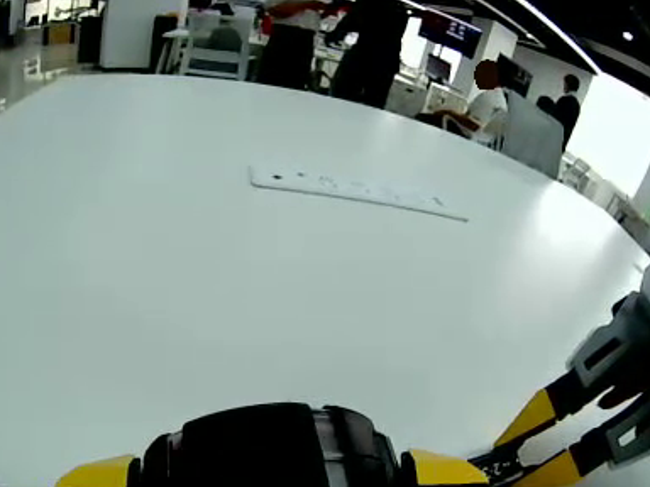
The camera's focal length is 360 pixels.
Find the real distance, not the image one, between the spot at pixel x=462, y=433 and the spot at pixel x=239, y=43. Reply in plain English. Just about 121.0 inches.
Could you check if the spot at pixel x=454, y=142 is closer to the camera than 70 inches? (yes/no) yes
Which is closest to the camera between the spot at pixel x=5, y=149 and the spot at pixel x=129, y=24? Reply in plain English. The nearer one is the spot at pixel x=5, y=149.
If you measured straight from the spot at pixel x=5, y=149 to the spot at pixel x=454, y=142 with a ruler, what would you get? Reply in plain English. Roughly 38.5 inches in a straight line.
